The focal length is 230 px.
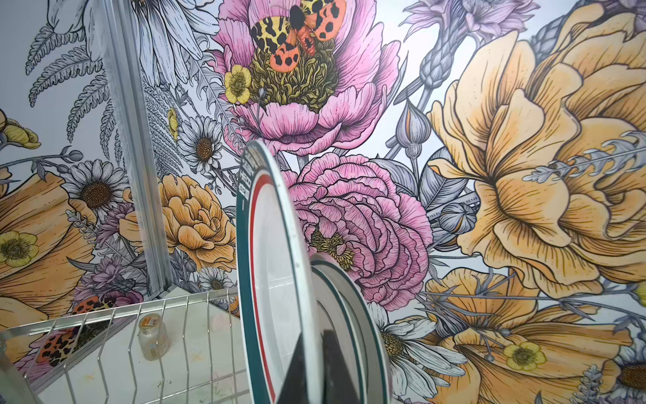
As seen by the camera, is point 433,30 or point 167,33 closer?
point 433,30

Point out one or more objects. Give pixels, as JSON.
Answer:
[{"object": "held plate", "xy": [276, 279]}]

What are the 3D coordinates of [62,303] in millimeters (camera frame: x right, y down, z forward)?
(-521, 175, 461)

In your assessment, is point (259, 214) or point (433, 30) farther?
point (433, 30)

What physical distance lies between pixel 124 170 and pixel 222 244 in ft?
0.849

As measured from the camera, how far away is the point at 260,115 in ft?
1.329

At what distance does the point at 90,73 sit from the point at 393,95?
0.527 metres

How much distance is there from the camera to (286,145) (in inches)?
16.08

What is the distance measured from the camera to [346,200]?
0.407 m

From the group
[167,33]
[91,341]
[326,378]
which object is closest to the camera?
[326,378]

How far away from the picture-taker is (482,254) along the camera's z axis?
357 mm

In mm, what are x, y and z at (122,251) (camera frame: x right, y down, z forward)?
(-470, 90, 546)

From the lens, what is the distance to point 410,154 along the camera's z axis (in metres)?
0.344

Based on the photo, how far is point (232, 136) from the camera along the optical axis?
43.8 centimetres

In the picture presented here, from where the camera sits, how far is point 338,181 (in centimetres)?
40.0

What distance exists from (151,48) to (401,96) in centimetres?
46.5

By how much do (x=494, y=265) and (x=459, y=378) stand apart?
0.253 metres

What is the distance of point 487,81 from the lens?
285 millimetres
